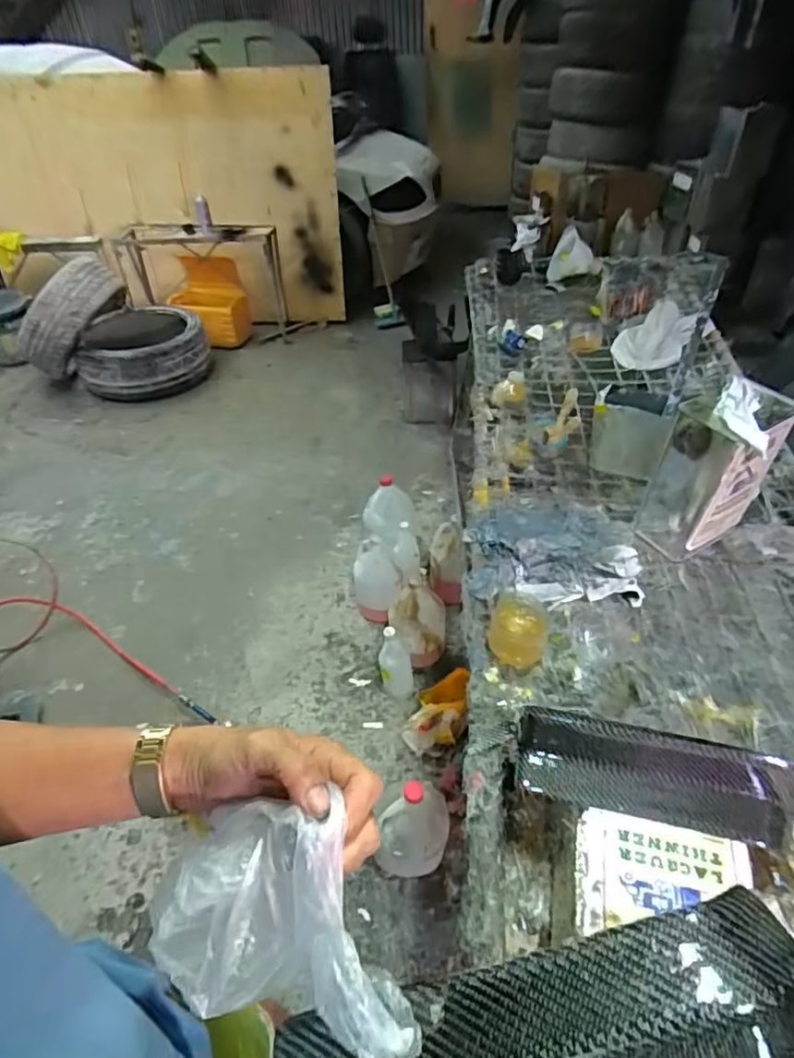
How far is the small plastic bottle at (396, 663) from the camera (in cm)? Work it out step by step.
Edges: (387, 626), (401, 700)
Actual size ≈ 19.7 cm
Size in the image = √((401 - 387)² + (700 - 626)²) = 75 px
Focal length ≈ 600 px
Distance = focal length · actual size / size in the image = 600 · 19.7 / 75 = 157.6 cm
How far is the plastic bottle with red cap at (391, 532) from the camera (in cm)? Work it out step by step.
Edges: (367, 501), (420, 572)
Actual size ≈ 27.2 cm
Size in the image = √((420 - 367)² + (572 - 501)²) = 89 px
Distance = focal length · actual size / size in the image = 600 · 27.2 / 89 = 183.4 cm
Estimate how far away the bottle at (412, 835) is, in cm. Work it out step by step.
Edges: (413, 779), (413, 878)
Actual size ≈ 21.2 cm
Size in the image = 878 - 779 = 99 px
Distance = focal length · actual size / size in the image = 600 · 21.2 / 99 = 128.5 cm
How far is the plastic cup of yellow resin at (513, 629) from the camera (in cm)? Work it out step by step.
Edges: (516, 595), (516, 672)
Actual size ≈ 10.9 cm
Size in the image = 672 - 595 = 77 px
Distance = focal length · actual size / size in the image = 600 · 10.9 / 77 = 84.9 cm
